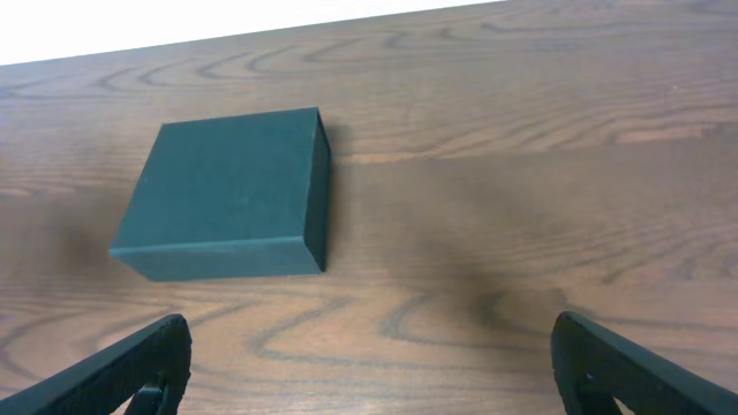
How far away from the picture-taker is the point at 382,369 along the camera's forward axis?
36.0 cm

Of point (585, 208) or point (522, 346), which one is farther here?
point (585, 208)

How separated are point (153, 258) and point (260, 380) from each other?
164 mm

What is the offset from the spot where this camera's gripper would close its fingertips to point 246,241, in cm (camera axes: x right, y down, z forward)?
(-11.3, -0.1, 26.0)

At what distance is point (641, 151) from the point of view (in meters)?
0.451

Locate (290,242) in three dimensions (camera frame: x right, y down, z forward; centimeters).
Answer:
(-7.1, 3.5, 35.1)

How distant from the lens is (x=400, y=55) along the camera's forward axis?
612 mm

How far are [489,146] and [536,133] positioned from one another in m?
0.066

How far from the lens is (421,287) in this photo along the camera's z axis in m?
0.398

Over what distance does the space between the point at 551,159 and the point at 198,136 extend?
431 mm

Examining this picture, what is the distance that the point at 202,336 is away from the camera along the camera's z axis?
0.399m

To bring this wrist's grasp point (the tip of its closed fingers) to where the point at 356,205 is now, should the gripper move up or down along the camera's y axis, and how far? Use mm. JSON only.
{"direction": "up", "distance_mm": 34}

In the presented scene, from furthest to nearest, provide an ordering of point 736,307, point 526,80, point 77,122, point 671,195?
point 77,122 → point 526,80 → point 671,195 → point 736,307

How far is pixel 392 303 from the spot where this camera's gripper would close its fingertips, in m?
0.307

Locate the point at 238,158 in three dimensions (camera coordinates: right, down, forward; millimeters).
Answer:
(-142, -52, 415)

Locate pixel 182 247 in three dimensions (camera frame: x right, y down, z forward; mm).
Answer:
(-178, 41, 362)

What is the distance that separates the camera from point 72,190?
542 millimetres

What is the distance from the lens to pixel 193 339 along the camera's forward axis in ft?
1.309

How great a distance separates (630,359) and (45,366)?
0.540 metres

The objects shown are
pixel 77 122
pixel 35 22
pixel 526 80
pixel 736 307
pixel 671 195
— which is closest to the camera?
pixel 736 307

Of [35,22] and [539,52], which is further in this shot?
[35,22]

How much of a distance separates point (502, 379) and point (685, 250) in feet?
0.778

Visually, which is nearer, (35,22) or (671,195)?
(671,195)

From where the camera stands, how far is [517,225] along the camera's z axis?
1.385 ft

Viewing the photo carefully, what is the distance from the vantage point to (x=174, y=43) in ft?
2.376

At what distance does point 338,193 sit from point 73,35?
66.1 centimetres

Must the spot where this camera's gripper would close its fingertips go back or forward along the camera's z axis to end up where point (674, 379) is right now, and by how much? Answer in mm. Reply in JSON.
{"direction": "back", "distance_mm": 33}
